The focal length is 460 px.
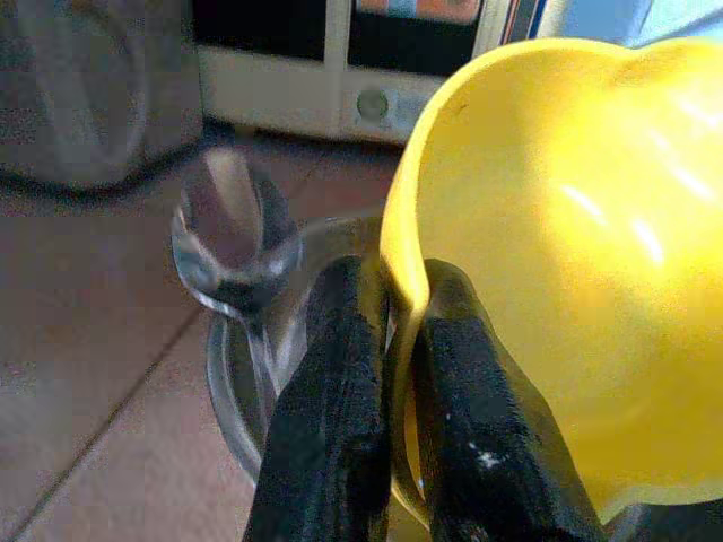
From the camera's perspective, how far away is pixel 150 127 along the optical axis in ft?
0.815

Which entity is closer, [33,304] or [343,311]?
[343,311]

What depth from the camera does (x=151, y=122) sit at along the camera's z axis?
0.249m

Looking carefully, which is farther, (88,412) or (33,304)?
(33,304)

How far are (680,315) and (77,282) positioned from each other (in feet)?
0.754

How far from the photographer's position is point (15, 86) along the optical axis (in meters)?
0.205

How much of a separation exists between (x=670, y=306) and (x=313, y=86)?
0.231 metres

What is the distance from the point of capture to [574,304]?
147mm

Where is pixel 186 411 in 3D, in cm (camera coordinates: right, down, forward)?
(-5.8, 4.6, 14.9)

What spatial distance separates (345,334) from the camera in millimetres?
67

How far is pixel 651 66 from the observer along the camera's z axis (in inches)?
5.16

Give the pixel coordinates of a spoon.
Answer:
[233,230]

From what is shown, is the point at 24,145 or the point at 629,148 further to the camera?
the point at 24,145

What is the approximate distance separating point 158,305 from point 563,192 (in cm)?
16.2

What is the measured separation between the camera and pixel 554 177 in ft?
0.500

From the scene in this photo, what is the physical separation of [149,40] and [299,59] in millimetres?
85

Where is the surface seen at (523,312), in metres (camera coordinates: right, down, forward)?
(0.050, 0.013, 0.142)

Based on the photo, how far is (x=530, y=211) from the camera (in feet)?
0.496
